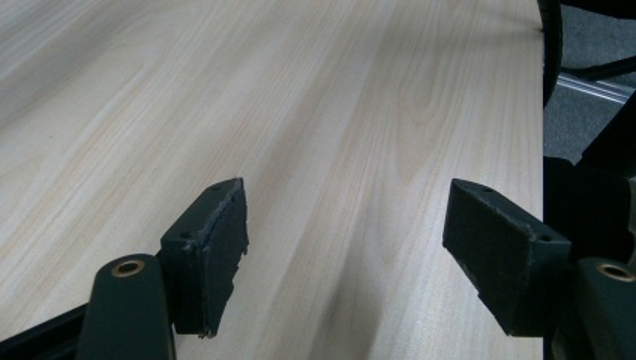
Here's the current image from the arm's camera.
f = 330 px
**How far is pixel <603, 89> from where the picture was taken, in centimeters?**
113.4 centimeters

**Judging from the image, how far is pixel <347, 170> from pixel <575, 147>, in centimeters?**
115.5 centimeters

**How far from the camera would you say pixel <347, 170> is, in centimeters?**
16.5 centimeters

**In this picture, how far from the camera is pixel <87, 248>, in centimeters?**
13.6 centimeters

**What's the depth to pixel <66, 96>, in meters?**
0.174 meters

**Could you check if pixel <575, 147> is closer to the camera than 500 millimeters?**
No

